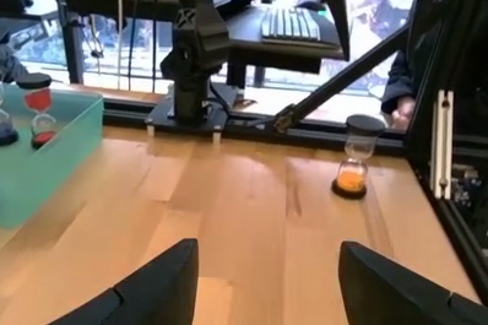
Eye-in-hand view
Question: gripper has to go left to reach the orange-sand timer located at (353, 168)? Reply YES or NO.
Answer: NO

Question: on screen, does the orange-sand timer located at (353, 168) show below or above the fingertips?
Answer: above

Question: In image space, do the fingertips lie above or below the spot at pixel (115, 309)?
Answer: above

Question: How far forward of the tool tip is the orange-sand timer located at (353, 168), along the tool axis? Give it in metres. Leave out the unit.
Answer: 0.393

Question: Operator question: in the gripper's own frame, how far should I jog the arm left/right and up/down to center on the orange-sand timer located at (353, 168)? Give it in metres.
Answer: right: 0.147, then down: 0.095

